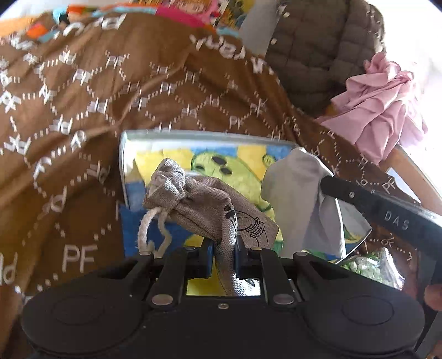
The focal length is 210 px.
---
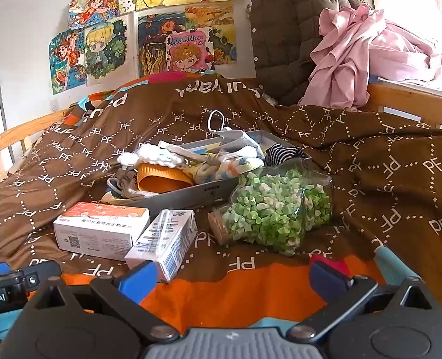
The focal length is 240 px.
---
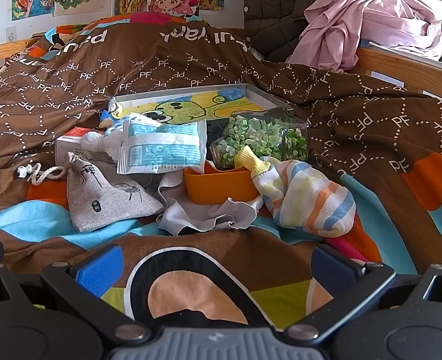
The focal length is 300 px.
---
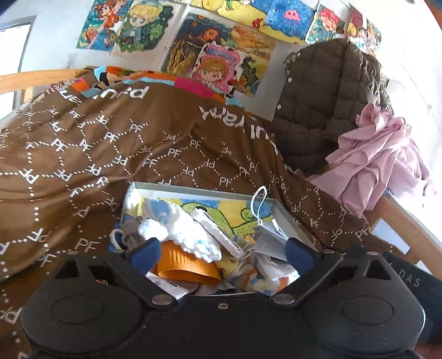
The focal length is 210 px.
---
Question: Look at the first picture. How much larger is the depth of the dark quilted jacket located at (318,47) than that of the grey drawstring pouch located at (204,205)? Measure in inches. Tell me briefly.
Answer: It's 16.6 in farther away.

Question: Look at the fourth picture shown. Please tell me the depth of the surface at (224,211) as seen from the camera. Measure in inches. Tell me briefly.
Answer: 18.0 in, roughly.

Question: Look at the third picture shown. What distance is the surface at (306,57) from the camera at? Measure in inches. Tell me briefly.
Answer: Somewhere near 28.9 in.

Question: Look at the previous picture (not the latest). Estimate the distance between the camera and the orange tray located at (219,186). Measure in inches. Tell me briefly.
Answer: That's 13.4 in.

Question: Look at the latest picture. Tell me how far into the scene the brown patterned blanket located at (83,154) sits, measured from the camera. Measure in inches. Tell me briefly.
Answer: Roughly 14.8 in from the viewpoint.

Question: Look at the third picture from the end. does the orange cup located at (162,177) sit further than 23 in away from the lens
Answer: no

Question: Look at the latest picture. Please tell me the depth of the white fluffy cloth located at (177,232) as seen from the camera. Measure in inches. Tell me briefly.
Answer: It's 9.3 in away.

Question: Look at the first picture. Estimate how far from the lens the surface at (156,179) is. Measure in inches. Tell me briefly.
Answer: Depth: 5.2 in.

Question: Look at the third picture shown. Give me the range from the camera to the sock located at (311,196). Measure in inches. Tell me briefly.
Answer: Roughly 11.6 in.

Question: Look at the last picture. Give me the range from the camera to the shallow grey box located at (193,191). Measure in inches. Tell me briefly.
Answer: Looks like 17.7 in.

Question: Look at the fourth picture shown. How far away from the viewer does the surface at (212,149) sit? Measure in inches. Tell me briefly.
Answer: Its depth is about 22.3 in.

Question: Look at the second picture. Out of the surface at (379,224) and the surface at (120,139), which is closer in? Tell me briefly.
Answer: The surface at (379,224) sits closer.

